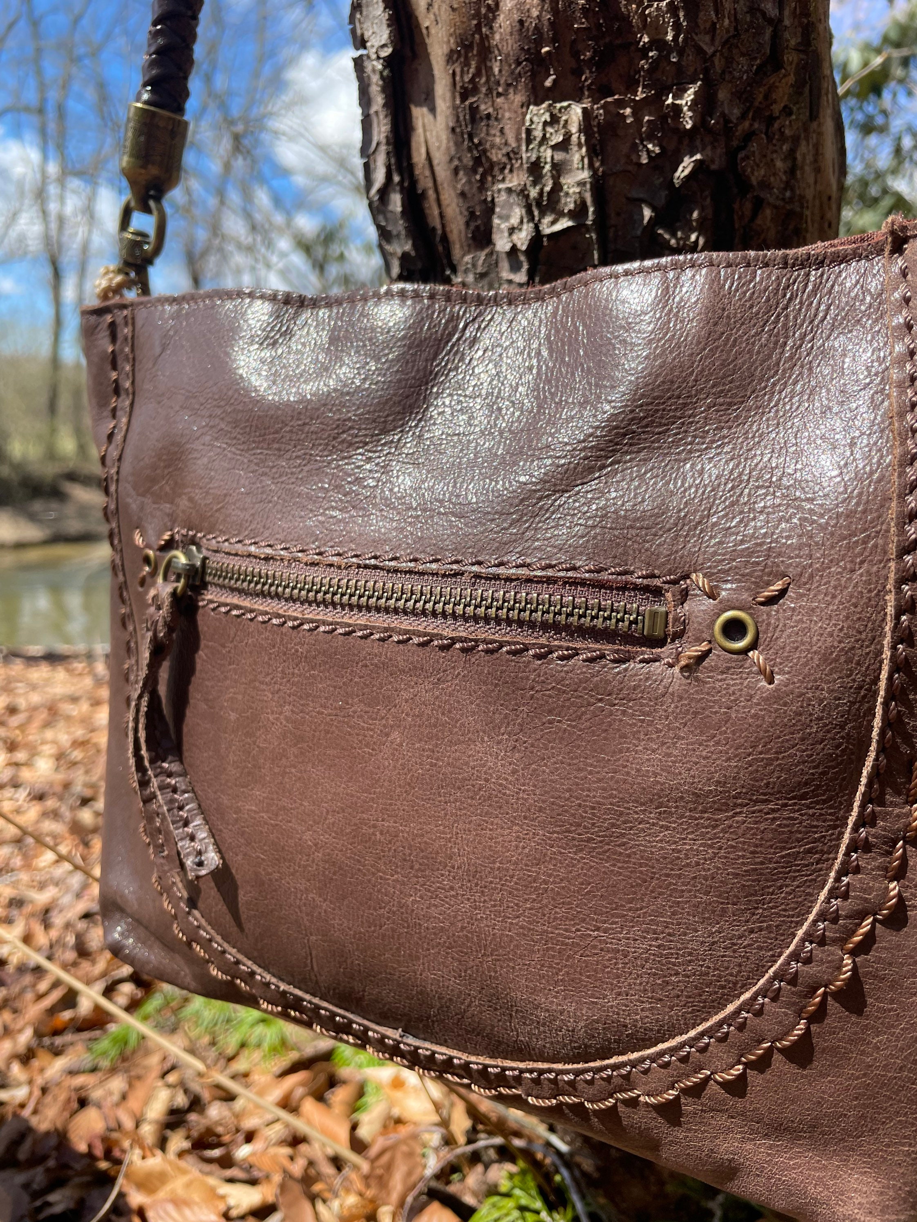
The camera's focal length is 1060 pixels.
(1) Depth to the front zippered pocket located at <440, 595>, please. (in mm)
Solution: 288 millimetres.
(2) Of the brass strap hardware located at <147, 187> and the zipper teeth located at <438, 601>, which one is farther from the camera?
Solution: The brass strap hardware.
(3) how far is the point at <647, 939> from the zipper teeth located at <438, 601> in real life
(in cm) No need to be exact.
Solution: 10 centimetres.
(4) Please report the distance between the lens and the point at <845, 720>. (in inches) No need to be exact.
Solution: 10 inches.
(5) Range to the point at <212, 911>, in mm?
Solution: 334 millimetres.
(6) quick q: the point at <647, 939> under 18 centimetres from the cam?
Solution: No.
